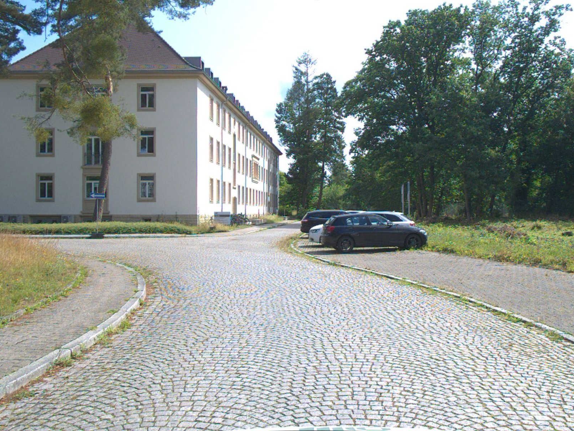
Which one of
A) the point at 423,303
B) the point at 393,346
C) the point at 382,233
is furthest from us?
the point at 382,233

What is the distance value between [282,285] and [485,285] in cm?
446

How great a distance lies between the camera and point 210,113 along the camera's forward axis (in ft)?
174

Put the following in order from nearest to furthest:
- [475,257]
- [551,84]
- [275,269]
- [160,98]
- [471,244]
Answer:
[275,269]
[475,257]
[471,244]
[160,98]
[551,84]

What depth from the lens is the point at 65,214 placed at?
159 ft

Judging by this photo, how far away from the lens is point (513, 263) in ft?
55.0

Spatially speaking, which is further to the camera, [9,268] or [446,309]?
[9,268]

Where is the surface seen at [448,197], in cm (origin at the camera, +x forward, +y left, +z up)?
(7683, -2175, 230)

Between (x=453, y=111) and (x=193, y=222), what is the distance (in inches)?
1092

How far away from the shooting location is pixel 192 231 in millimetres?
39228

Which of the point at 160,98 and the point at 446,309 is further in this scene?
the point at 160,98

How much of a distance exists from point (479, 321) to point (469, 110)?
54.8 metres

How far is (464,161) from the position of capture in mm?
57248

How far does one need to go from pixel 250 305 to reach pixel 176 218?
39.0 m

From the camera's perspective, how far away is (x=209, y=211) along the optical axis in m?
51.9

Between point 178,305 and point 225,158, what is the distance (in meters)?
50.3

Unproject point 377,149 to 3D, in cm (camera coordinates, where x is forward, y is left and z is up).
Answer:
(6663, -1052, 728)

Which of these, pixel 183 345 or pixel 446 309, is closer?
pixel 183 345

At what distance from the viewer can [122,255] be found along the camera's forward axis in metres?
21.3

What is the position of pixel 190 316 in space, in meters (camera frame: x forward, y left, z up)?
(8.68, 1.43, -1.43)

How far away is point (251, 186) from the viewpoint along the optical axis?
77302mm

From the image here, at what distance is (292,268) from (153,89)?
35.5 metres

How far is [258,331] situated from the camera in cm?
747
